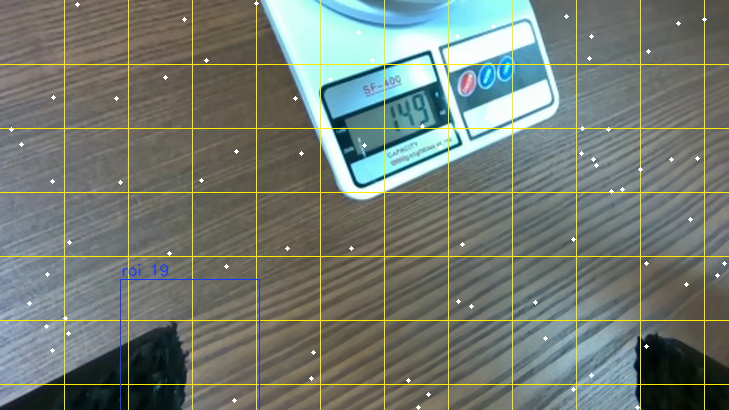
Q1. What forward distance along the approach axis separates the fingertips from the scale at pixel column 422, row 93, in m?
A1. 0.190 metres

